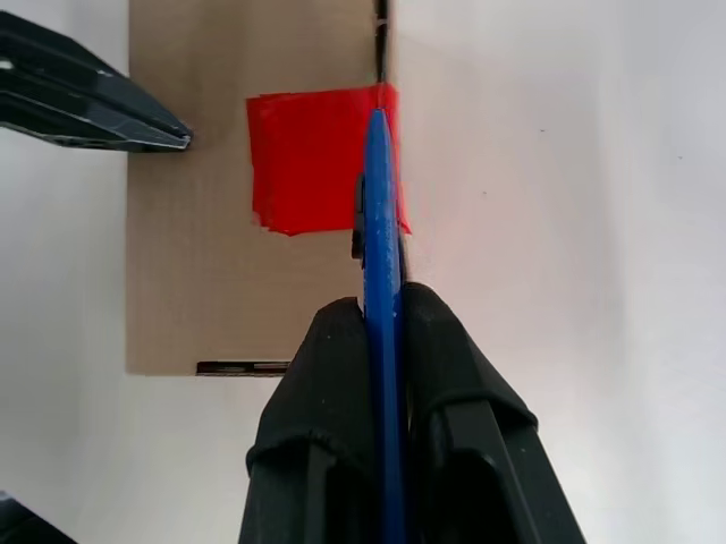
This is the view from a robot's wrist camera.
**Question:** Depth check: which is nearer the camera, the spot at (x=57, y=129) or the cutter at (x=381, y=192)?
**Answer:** cutter at (x=381, y=192)

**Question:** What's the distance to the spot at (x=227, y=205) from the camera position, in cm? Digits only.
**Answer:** 14.3

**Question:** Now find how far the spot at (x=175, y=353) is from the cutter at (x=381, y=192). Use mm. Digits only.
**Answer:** 93

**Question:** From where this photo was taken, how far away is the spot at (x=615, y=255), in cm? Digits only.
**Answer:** 18.6

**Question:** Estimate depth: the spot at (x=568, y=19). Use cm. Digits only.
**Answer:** 19.8

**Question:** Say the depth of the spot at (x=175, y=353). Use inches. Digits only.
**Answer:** 5.6

